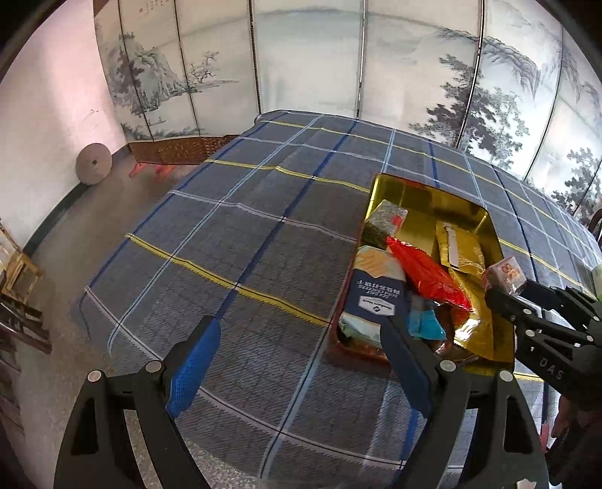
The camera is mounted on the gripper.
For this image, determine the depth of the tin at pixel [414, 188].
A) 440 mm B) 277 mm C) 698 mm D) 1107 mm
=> B
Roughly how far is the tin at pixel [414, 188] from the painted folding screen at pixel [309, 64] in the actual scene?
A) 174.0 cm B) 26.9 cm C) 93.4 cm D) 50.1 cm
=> C
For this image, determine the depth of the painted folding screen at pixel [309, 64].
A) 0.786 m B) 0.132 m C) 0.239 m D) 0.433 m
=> A
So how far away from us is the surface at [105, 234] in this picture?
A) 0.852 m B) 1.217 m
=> B
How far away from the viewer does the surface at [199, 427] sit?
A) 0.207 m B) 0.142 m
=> B
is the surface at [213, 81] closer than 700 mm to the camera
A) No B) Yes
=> A
